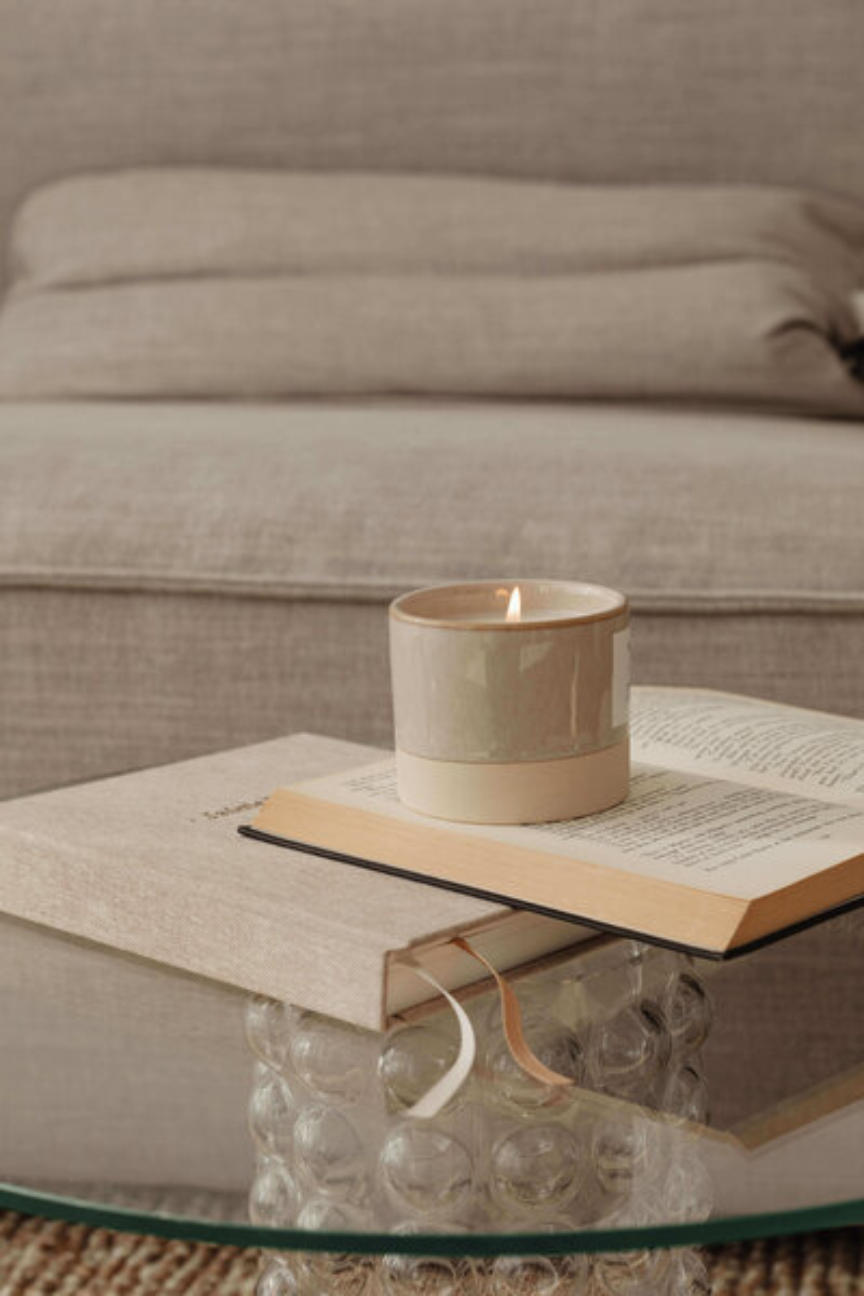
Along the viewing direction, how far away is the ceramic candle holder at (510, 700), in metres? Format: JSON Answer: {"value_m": 0.977}
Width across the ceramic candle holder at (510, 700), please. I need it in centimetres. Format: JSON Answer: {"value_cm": 9.0}
